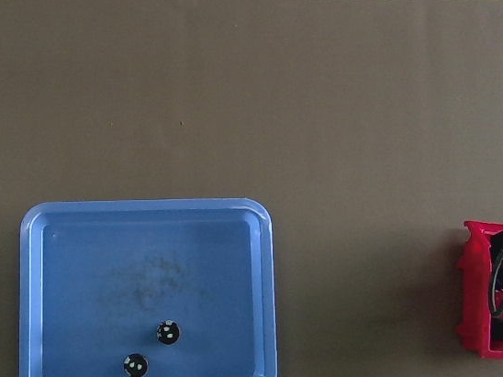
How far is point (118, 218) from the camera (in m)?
0.851
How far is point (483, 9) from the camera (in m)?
0.891
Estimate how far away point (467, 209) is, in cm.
86.2
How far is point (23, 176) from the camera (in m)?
0.875
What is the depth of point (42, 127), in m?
0.880
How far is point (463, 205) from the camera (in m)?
0.863
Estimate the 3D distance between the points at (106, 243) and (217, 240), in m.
0.151
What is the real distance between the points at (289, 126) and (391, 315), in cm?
29.5
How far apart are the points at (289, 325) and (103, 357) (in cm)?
25.4
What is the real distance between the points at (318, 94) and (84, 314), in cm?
44.7
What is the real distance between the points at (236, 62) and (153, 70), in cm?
11.7
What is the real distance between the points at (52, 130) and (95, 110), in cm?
6.7
